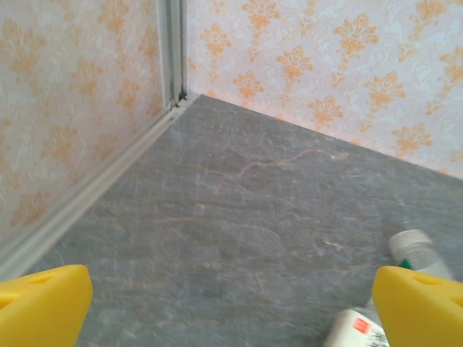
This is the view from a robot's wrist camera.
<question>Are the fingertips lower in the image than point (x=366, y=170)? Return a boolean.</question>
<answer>true</answer>
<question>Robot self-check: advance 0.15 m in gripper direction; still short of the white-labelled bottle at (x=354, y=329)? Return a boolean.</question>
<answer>false</answer>
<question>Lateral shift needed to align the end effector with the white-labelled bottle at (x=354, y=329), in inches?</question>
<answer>right 4.1 in</answer>
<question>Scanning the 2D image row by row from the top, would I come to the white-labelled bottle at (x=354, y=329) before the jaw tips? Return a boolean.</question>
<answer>false</answer>
